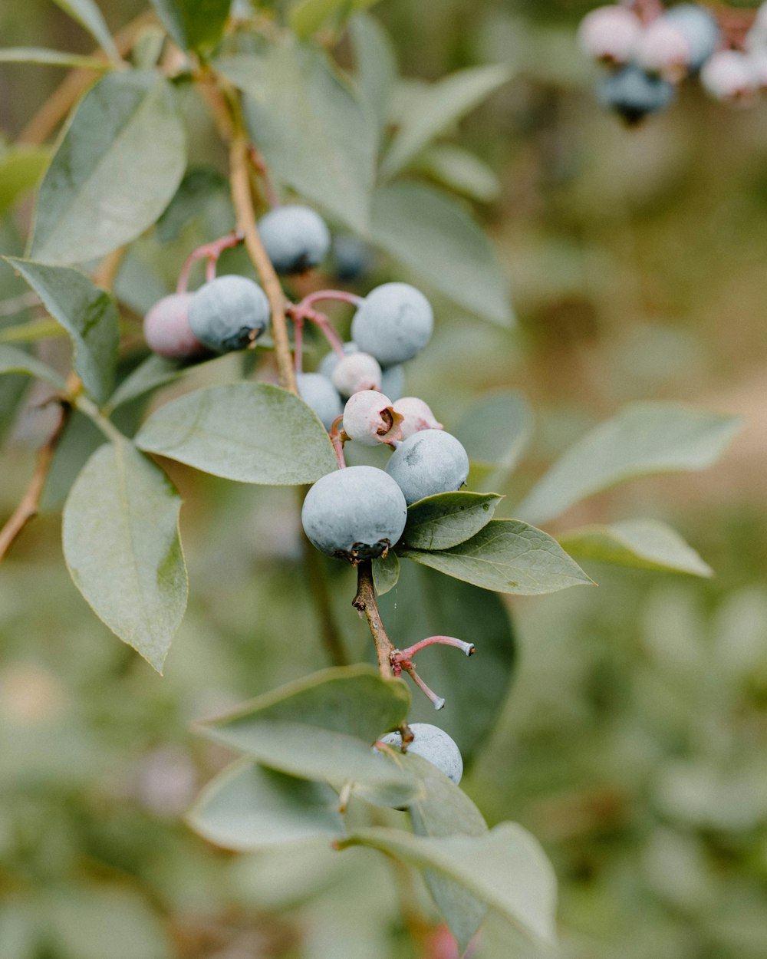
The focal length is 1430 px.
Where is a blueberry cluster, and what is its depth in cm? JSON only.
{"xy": [375, 421], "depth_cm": 19.7}
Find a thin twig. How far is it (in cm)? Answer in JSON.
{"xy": [260, 259], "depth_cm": 23.5}
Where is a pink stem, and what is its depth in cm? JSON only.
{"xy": [434, 641], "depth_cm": 19.3}
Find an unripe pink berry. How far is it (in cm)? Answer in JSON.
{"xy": [172, 328], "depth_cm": 24.0}
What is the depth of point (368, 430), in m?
0.20
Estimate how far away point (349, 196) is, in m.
0.25
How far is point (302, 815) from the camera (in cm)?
18.0
